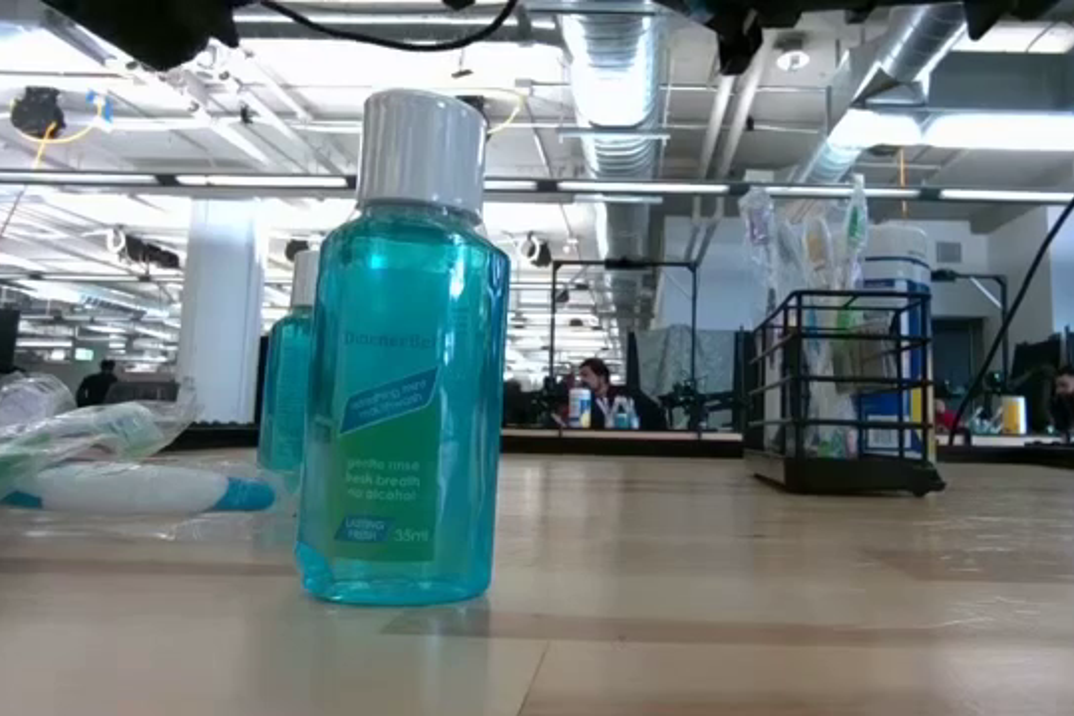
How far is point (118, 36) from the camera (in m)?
0.355
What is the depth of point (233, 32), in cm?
35.9
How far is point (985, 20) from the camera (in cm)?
35.4
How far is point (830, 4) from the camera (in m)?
0.350
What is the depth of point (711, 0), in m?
0.354
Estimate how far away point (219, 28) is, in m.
0.349
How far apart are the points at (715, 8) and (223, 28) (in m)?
0.266
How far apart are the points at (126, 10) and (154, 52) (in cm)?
3.1
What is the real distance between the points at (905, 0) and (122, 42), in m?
0.433
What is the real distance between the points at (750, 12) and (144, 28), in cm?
34.0
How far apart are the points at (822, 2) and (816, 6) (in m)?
0.004
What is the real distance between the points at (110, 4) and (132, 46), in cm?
3.2
